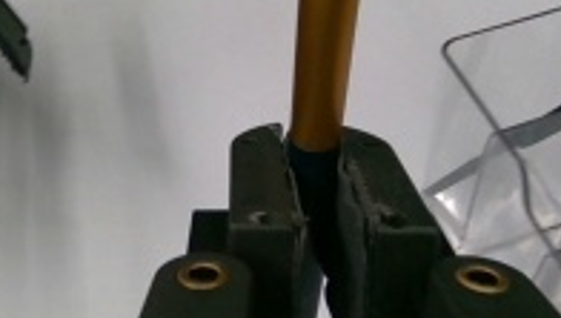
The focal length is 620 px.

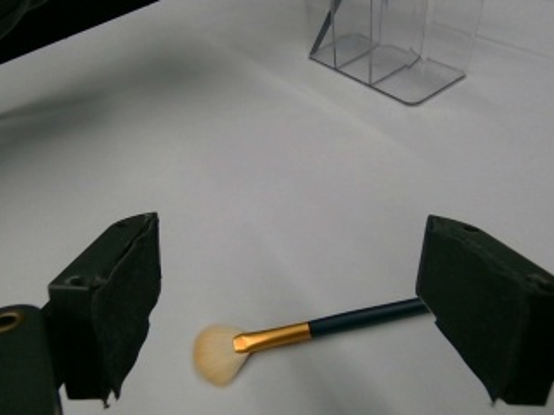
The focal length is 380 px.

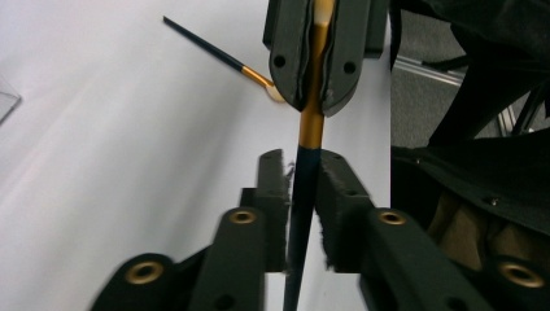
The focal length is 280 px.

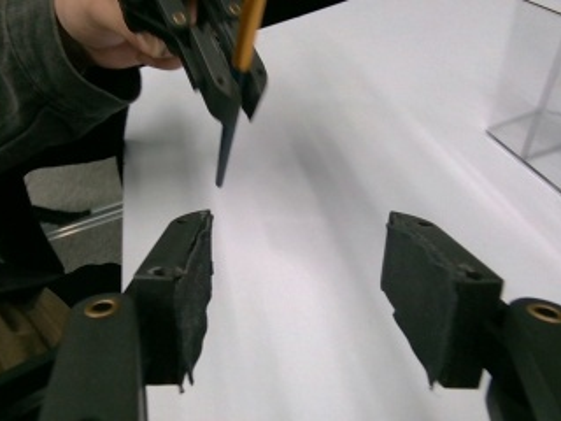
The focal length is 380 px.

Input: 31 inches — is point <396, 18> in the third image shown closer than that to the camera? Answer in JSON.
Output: {"value": true}
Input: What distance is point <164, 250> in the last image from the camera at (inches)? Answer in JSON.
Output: {"value_in": 3.1}
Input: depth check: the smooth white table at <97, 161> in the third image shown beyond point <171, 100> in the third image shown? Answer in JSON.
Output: {"value": false}
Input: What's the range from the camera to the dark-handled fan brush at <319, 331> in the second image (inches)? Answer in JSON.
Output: {"value_in": 6.8}
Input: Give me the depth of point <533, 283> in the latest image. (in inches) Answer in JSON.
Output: {"value_in": 8.7}
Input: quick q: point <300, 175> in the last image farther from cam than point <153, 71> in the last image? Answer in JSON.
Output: {"value": false}
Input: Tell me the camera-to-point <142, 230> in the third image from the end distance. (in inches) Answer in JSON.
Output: {"value_in": 3.4}
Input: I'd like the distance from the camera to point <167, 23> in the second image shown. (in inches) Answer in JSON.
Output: {"value_in": 19.0}
